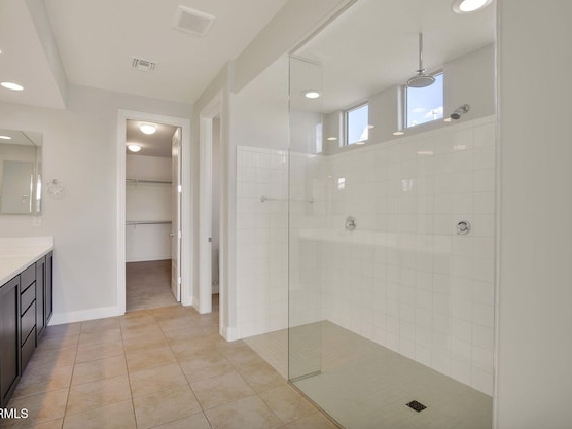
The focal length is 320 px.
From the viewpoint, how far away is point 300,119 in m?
2.71

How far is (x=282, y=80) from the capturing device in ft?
9.14

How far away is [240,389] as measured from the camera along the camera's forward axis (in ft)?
7.06

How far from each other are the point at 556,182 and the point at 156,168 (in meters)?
7.71

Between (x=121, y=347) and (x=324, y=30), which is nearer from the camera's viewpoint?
(x=324, y=30)

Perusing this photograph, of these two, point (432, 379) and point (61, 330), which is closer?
point (432, 379)

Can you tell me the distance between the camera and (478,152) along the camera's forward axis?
211 centimetres

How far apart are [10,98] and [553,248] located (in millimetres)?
4251

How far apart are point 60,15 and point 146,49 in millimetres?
623

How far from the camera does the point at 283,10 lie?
2.23 m

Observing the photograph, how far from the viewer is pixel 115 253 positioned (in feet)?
12.0

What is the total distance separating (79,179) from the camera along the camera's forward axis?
348 centimetres

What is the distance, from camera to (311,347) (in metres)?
2.53

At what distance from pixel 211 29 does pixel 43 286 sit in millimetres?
2714

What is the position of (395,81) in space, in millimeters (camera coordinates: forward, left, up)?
(2575, -883, 1070)

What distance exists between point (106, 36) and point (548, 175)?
3.00 meters

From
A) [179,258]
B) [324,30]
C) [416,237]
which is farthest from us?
[179,258]

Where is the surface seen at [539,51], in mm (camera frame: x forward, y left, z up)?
(947, -751, 481)

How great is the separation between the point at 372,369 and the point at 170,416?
1412 millimetres

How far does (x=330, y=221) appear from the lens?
113 inches

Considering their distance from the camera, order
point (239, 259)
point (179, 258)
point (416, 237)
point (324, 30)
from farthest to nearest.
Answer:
1. point (179, 258)
2. point (239, 259)
3. point (416, 237)
4. point (324, 30)

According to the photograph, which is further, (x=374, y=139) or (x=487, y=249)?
(x=374, y=139)

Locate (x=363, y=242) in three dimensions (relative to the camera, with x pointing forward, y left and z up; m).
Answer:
(2.88, -0.70, -0.25)
